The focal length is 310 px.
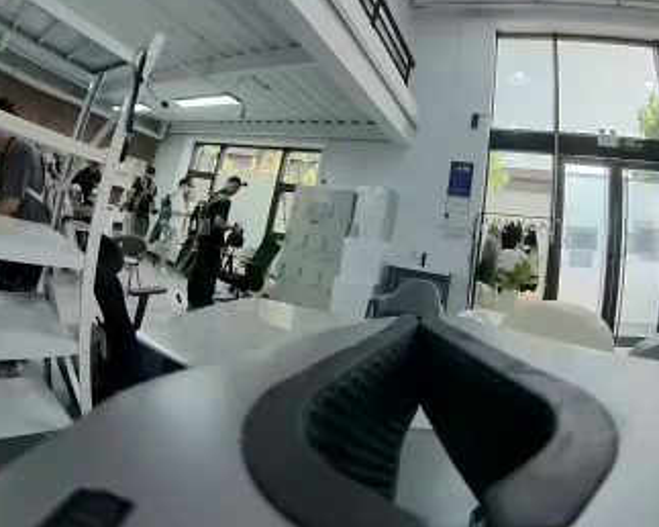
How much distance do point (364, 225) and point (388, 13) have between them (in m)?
2.699

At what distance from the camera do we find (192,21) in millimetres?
2332

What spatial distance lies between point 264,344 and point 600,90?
497.5 cm

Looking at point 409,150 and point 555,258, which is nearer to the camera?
point 555,258

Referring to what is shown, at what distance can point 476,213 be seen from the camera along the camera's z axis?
350.4cm

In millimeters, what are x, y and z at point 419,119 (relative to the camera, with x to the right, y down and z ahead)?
(1163, -1919, 3718)

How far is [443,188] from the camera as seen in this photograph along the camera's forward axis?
145.27 inches

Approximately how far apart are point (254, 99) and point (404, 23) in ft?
8.358

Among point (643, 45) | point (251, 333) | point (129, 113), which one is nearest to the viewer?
point (251, 333)

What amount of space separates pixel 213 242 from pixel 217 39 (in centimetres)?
235.5

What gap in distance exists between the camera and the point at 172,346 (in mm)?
766

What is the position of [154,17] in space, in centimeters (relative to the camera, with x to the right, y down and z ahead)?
(-189.2, -217.9, 234.1)

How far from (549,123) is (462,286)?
255.7cm

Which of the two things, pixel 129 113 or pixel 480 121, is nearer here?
pixel 129 113

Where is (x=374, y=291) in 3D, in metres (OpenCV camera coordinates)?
(0.511, 0.332, 3.692)

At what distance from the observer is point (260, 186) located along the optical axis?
17.913 feet

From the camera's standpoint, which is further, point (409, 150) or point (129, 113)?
point (409, 150)

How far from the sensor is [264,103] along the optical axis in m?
4.154

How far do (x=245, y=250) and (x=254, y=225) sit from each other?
486 millimetres

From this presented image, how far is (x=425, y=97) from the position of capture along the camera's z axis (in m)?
3.766

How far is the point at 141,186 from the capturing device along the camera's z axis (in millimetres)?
5357

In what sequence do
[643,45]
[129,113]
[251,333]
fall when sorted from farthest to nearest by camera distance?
[643,45] → [129,113] → [251,333]

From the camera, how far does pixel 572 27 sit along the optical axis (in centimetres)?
264.8
